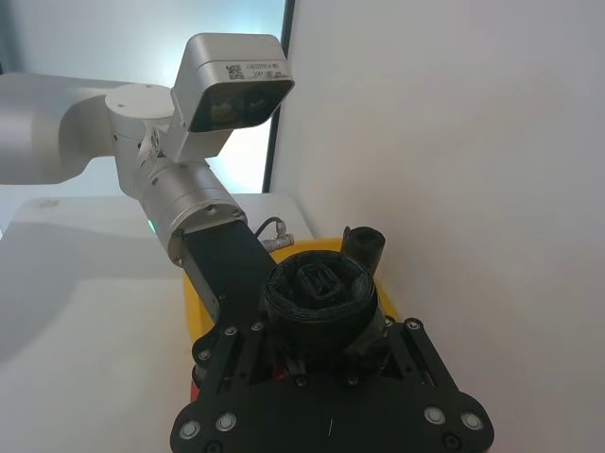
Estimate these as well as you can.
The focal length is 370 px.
> Out of the point at (233, 168) and the garbage bag at pixel (321, 302), which is closer in?
That's the garbage bag at pixel (321, 302).
> Roughly how much farther back than the point at (20, 122) is the point at (358, 24)? In mm, please.
263 millimetres, approximately.
> Which of these two is further from the camera: the point at (536, 27), the point at (222, 254)?
Farther: the point at (536, 27)
> Is the point at (258, 255) nearer to the point the photo was taken from than the point at (409, 276)? Yes or no?
yes
> Straight-line distance, the garbage bag at pixel (321, 302) to the point at (258, 255)? In mm, please.
96 millimetres
> Please compute the straight-line distance between the point at (536, 27) and the point at (222, 254). In mm, please.
~280 millimetres
